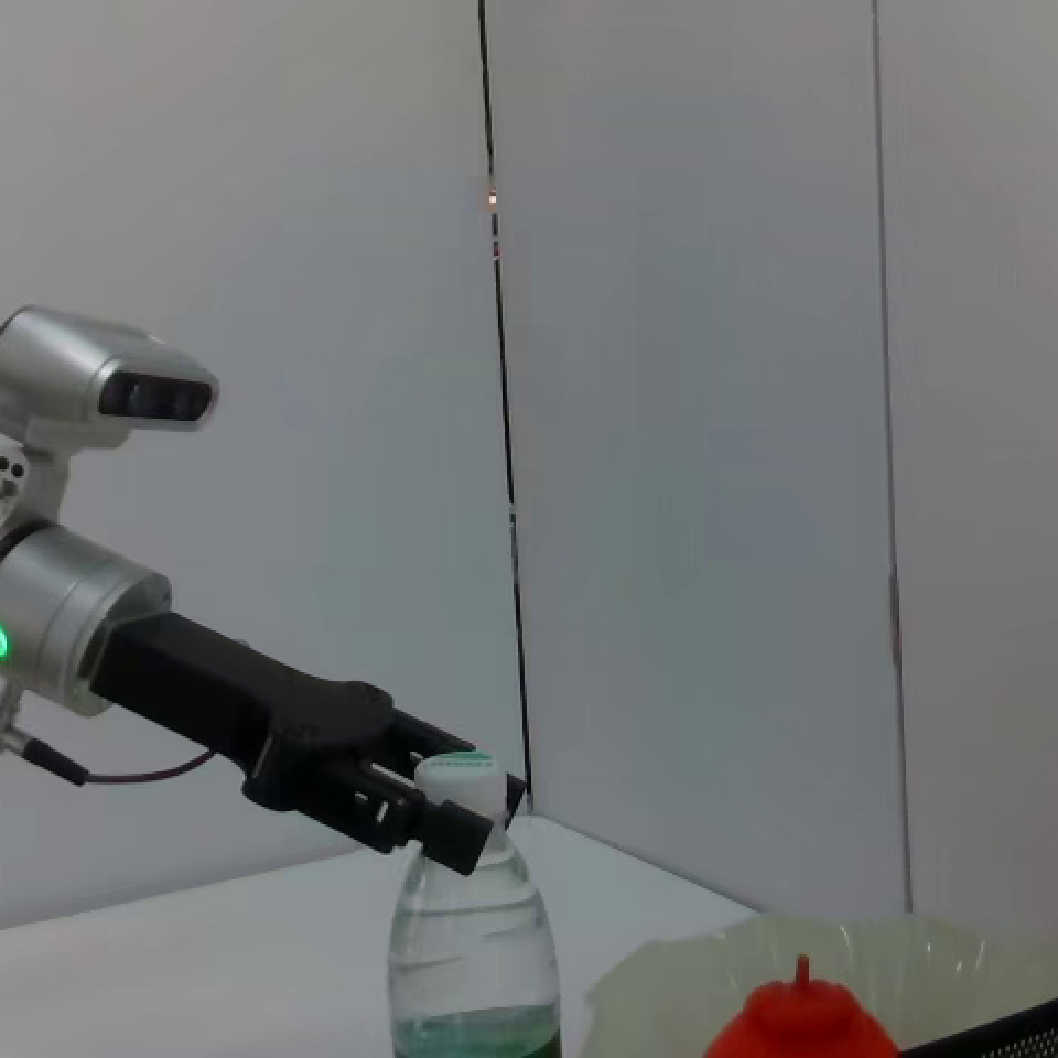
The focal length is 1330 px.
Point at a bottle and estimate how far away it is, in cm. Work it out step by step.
Location: (472, 937)
Opposite edges: (397, 903), (543, 903)
Apparent size = 543 - 397 = 146 px
Actual size ~ 5.2 cm
Distance from the camera = focal length * actual size / apparent size = 1330 * 5.2 / 146 = 47.4 cm
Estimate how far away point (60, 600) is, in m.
0.476
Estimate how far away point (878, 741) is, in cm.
70.8
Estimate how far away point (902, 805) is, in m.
0.700
